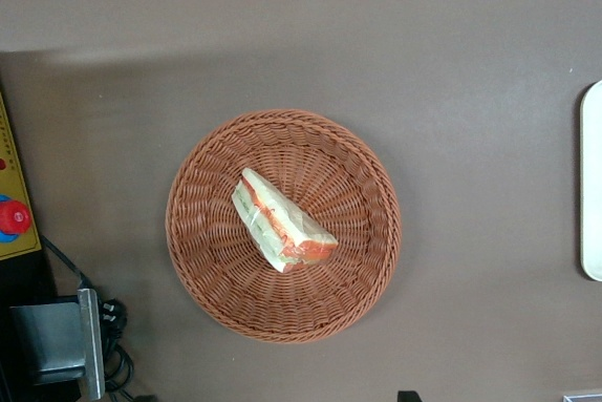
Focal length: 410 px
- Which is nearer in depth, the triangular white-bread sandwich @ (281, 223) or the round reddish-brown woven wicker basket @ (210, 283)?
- the triangular white-bread sandwich
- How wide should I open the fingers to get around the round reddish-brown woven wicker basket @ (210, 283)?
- 11.5 in
